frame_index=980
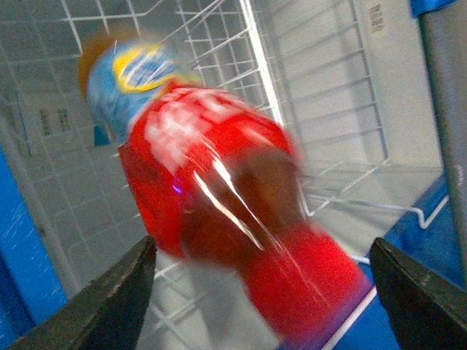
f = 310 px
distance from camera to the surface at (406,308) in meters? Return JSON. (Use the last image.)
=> {"result_m": 0.080}
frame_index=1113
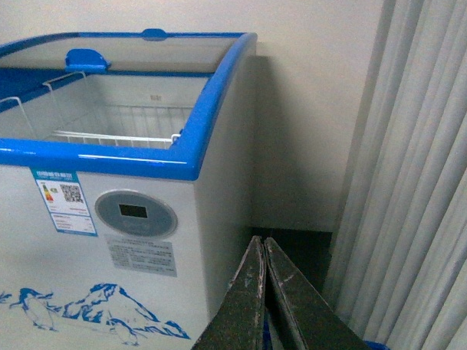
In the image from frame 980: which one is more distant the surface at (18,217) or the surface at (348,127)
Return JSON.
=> {"result": "surface at (348,127)"}
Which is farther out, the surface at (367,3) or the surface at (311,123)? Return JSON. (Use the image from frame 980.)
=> {"result": "surface at (311,123)"}
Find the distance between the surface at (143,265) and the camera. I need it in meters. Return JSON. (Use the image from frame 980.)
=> {"result_m": 0.088}
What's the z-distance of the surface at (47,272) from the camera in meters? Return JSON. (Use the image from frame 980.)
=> {"result_m": 0.121}
